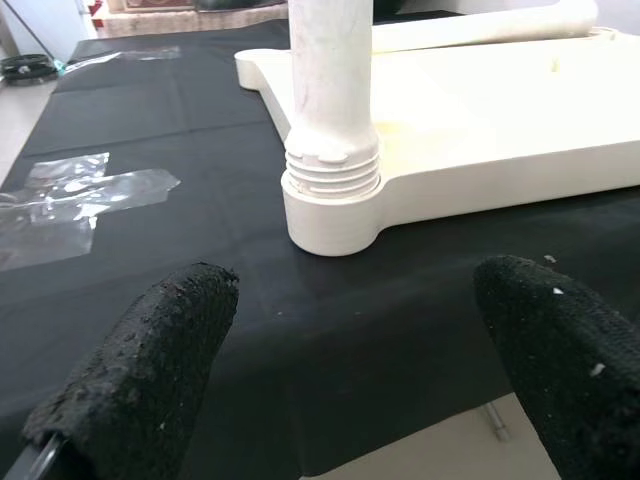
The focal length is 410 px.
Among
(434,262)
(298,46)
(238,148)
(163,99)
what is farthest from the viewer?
(163,99)

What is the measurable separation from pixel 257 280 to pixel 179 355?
0.380 ft

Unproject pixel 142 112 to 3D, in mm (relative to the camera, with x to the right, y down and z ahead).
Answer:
(-165, -118, 371)

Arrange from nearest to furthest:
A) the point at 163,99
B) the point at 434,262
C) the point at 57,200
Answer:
the point at 434,262, the point at 57,200, the point at 163,99

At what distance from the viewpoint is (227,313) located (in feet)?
0.313

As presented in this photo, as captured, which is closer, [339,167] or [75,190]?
[339,167]

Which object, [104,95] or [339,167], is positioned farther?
[104,95]

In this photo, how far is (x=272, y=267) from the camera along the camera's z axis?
0.190 metres

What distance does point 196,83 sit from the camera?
44.1 cm

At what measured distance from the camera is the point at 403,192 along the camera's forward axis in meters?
0.199

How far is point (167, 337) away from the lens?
0.212 ft

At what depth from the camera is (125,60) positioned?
53.9cm

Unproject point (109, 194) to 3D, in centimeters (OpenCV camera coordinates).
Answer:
(-13.3, -2.9, 25.2)

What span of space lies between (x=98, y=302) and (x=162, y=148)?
16.3 centimetres

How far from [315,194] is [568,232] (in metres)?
0.131

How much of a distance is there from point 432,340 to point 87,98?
16.28 inches

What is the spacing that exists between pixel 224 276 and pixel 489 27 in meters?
0.465

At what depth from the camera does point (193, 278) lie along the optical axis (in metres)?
0.081

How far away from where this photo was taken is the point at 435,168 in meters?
0.196

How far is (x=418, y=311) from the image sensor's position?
0.176 meters

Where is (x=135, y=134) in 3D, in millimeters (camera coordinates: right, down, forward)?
(-152, -87, 330)

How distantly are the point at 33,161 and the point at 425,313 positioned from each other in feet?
0.965

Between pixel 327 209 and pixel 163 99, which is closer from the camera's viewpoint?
pixel 327 209
